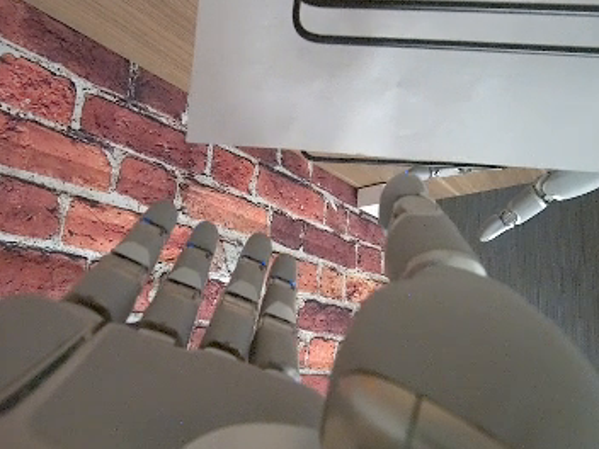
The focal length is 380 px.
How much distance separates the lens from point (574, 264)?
1.448 meters

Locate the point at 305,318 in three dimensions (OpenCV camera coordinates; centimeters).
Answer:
(0.8, 16.9, 71.5)

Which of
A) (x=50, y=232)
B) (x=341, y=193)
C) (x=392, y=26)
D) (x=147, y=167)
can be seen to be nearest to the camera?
(x=392, y=26)

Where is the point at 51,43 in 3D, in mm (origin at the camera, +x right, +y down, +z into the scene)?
(-310, -208, 455)

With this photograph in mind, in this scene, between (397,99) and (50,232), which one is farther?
(50,232)

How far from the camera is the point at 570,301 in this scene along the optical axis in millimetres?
1437

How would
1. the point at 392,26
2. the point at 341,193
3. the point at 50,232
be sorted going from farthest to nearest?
1. the point at 341,193
2. the point at 50,232
3. the point at 392,26

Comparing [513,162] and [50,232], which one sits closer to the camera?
[513,162]

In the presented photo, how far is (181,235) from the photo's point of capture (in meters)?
0.540

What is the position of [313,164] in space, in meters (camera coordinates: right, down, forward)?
(0.025, -0.112, 0.794)

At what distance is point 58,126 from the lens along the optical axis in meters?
0.449

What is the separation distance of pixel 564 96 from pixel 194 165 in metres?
0.479

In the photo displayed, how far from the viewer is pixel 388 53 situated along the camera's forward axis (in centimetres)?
19.8

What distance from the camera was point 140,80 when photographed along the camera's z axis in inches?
21.05

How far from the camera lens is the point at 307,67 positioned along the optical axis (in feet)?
0.648

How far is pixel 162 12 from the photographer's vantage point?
1.486 feet

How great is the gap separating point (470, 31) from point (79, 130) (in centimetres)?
45.5

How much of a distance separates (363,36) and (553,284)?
1563 millimetres

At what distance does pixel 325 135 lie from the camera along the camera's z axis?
19.7 cm

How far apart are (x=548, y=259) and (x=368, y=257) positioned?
0.930 metres

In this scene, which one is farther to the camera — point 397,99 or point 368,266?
point 368,266

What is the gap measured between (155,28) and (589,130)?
46.1 cm

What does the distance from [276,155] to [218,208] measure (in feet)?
0.570
